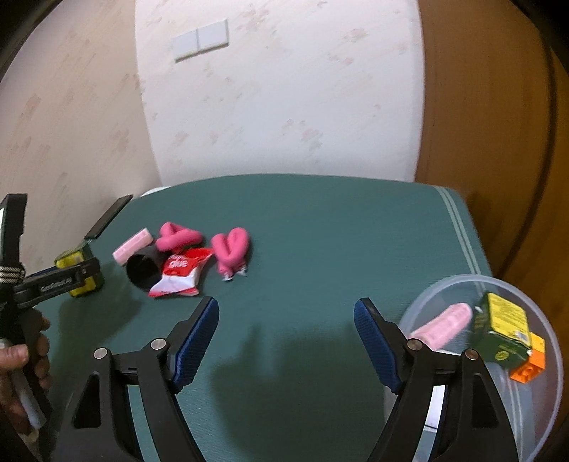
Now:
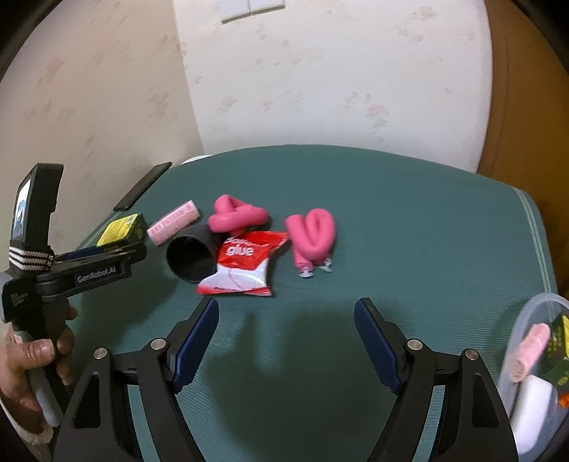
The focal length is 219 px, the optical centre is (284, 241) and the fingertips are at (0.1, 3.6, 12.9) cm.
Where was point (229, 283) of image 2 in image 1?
[170, 287]
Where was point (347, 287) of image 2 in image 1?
[258, 286]
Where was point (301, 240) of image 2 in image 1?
[221, 252]
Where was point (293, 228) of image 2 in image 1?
[217, 244]
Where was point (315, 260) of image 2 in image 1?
[233, 267]
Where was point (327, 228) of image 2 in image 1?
[241, 242]
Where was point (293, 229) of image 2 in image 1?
[216, 244]
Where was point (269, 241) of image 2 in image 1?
[200, 255]
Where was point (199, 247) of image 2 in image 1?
[150, 263]
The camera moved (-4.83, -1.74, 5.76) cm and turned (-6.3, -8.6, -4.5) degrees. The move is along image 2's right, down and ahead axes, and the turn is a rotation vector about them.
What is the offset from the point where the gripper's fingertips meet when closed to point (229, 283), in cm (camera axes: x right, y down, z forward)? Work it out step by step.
Match in image 1: (170, 287)
Lens distortion: too large to triangulate
Depth ≈ 17.3 cm
Right of the camera ≈ -4.5 cm
Down from the camera ≈ 3.4 cm
From the fingertips = (right, down, depth) - fingertips = (-4.5, 3.4, 17.3) - (0.1, 3.6, 12.9) = (-4.6, -0.2, 4.4) cm
If I closed now, would that point be between the fingertips? no
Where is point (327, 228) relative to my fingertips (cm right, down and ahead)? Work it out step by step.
Match in image 1: (241, 242)
Lens distortion: small
Corrected for the turn = (241, 242) rotated by (6.3, 8.6, 4.5) degrees = (275, 216)
Shift in x = 275 - 327 = -52 px
Pixels from centre = 275 - 284 = -9 px
Depth = (focal length · move right - pixels from centre · move ahead) / shift = (219 · (-4.83) - (-9) · 5.76) / (-52) = (-1057.77 - (-51.84)) / (-52) = -1005.93 / (-52) = 19.3 cm
Right of the camera = (x - centre x) · depth / focal length = (327 - 284) · 19.3 / 219 = 3.8 cm
Down from the camera = (y - centre y) · depth / focal length = (228 - 241) · 19.3 / 219 = -1.1 cm
From the fingertips = (right, down, depth) - fingertips = (3.8, -1.1, 19.3) - (0.1, 3.6, 12.9) = (3.7, -4.7, 6.4) cm
If I closed now, would that point be between the fingertips? no
